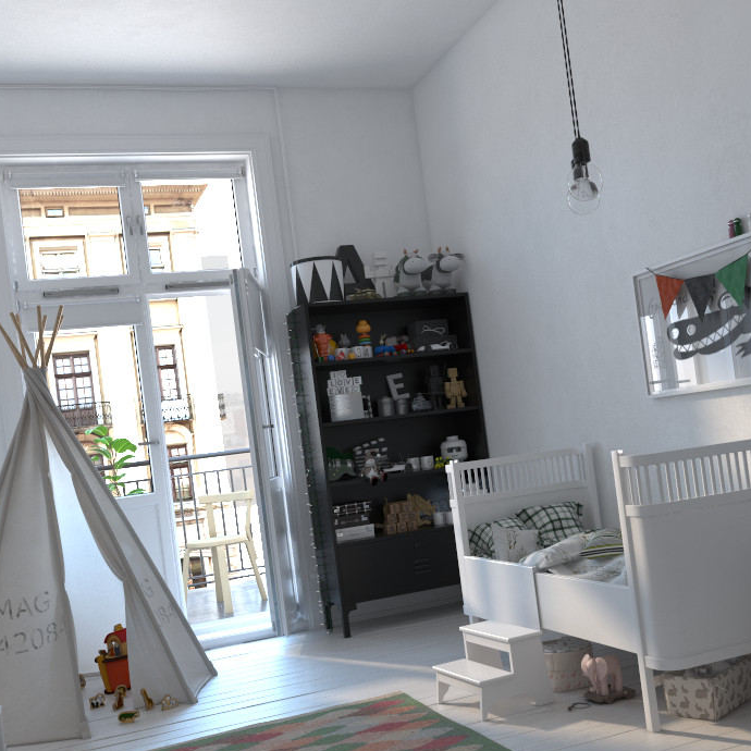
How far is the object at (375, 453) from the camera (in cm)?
516.6
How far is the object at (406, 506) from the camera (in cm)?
517.8
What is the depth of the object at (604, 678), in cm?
320.8
